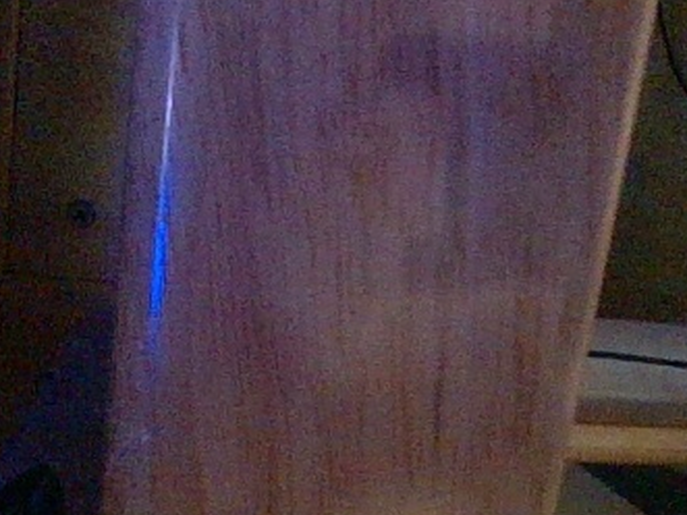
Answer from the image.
Can you see an upright wooden panel?

Yes.

Camera-to-spot at pixel (x=385, y=499) range? Use cm. Digits only.

8.1

